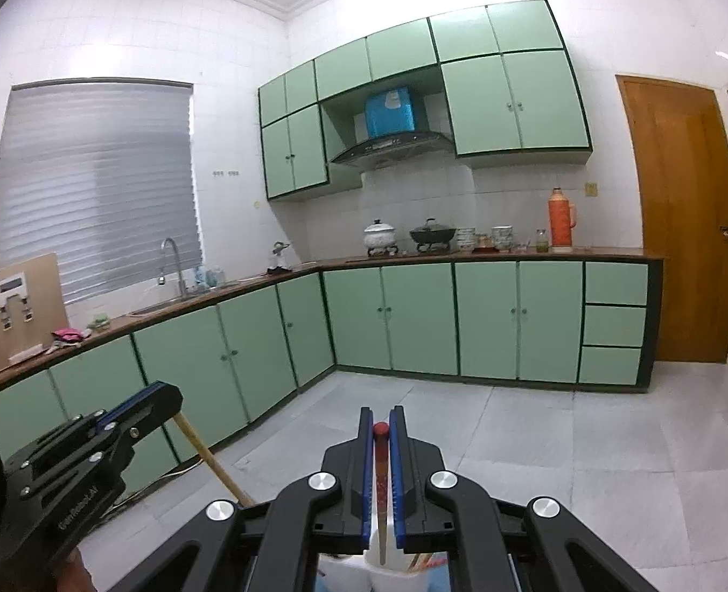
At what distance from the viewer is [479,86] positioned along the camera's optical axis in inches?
60.06

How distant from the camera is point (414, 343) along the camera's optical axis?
2022 mm

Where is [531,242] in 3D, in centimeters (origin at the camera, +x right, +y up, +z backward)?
(106.8, 36.9, -191.6)

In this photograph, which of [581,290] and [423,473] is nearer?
[423,473]

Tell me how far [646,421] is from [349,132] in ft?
8.97

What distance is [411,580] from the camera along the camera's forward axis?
242 mm

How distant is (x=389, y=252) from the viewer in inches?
88.68

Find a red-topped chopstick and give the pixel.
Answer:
(381, 495)

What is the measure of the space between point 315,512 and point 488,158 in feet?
6.58

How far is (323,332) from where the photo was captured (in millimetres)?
2290

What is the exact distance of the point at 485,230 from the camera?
2146mm

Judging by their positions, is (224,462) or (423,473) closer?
(423,473)

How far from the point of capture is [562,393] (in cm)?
155.1

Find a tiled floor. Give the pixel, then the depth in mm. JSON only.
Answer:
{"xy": [595, 449], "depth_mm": 1044}

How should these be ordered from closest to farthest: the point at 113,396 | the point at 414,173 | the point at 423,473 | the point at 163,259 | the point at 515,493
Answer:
the point at 423,473 → the point at 515,493 → the point at 113,396 → the point at 163,259 → the point at 414,173

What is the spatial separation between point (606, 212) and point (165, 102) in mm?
3001

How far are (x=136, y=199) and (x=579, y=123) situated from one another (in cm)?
252.3

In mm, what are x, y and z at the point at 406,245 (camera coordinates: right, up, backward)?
(318, 387, -2486)

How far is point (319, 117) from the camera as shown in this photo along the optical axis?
2.11 metres
